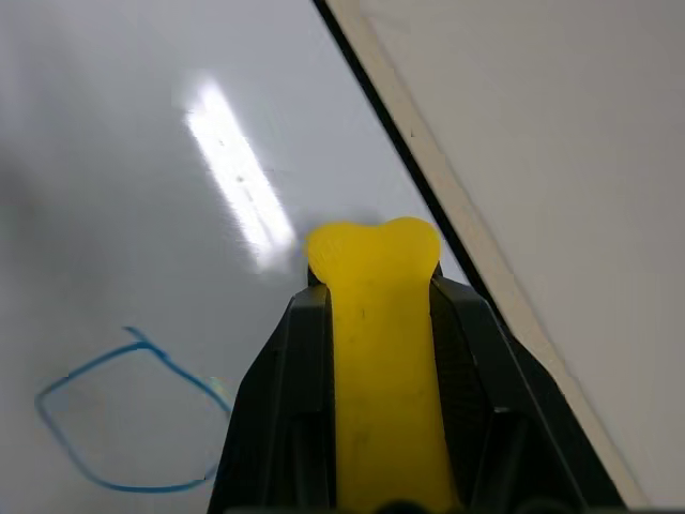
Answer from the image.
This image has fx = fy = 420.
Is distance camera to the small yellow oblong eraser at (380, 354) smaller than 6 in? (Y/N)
Y

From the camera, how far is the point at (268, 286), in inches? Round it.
5 in

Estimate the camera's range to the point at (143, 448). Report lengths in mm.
114 mm

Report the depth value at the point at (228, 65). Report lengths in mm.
138 mm

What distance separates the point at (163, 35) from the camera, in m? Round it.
0.14 m

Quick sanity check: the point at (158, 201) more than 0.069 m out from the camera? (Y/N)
Y

